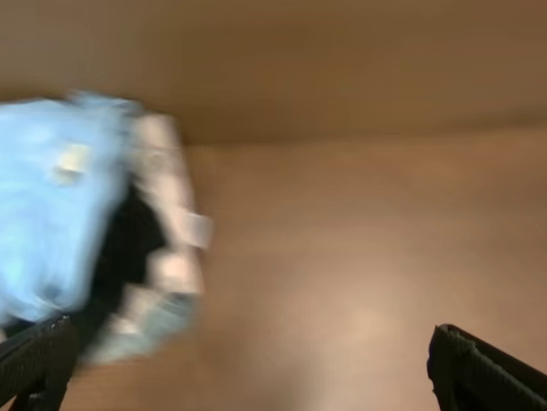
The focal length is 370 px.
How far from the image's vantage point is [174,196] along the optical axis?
0.412 metres

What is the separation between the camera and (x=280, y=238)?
47.8 centimetres

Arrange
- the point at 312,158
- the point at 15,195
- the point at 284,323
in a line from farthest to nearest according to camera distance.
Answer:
the point at 312,158 → the point at 284,323 → the point at 15,195

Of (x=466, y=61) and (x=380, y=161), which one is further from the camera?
(x=380, y=161)

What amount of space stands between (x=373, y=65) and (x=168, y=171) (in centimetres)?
25.1

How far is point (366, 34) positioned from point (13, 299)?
0.397 m

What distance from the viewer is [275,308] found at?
1.450ft

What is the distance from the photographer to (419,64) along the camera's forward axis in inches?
15.70

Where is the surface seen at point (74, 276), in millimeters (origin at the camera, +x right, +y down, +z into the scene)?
(-175, 63, 315)

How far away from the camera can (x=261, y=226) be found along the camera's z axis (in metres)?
0.484

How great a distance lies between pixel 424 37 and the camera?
36.0 cm

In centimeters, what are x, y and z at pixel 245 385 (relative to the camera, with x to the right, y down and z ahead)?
(-3.1, 20.0, 41.0)

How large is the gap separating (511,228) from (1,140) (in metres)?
0.583

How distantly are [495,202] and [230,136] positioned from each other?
0.360m

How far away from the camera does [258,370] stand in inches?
16.35

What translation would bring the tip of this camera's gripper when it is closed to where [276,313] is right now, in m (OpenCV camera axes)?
(0.009, 0.094, 0.345)

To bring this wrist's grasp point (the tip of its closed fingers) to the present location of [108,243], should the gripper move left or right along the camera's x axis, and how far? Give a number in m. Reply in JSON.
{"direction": "left", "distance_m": 0.147}

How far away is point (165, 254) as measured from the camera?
380 millimetres

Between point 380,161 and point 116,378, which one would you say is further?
point 380,161

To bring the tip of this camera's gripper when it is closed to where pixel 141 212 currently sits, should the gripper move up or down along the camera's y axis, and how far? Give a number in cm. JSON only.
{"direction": "up", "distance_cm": 2.6}

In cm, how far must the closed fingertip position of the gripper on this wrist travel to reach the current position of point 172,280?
31.3

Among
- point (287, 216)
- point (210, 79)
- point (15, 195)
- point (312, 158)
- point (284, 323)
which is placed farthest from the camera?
point (312, 158)

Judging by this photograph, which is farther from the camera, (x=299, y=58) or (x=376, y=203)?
(x=376, y=203)

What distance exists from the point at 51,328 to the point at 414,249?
448mm

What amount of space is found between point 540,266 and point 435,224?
0.418 ft

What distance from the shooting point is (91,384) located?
0.411m

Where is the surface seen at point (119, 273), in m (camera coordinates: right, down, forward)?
(-0.144, 0.063, 0.338)
